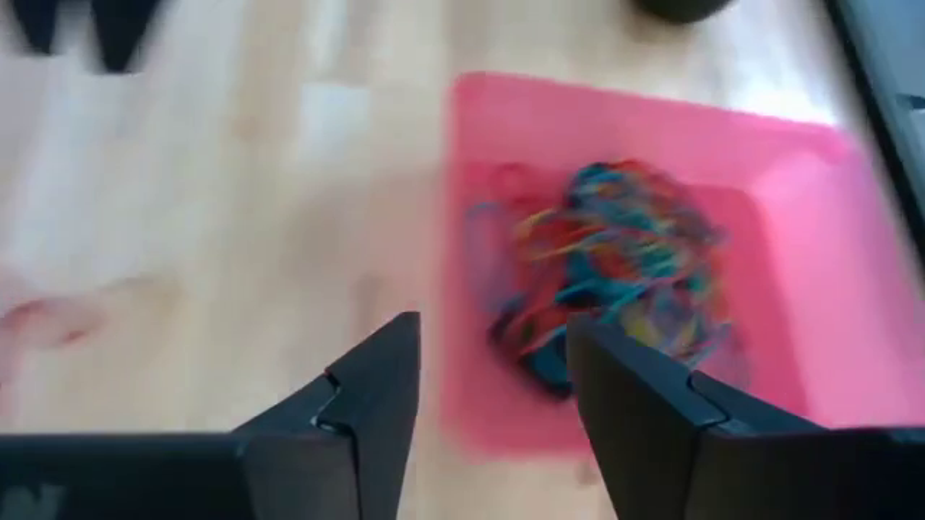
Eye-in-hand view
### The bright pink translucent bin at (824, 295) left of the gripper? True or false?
false

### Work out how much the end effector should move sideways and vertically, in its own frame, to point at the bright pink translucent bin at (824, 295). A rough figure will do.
right 22 cm, then down 7 cm

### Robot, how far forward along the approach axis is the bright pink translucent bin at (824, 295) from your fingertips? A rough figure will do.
17 cm

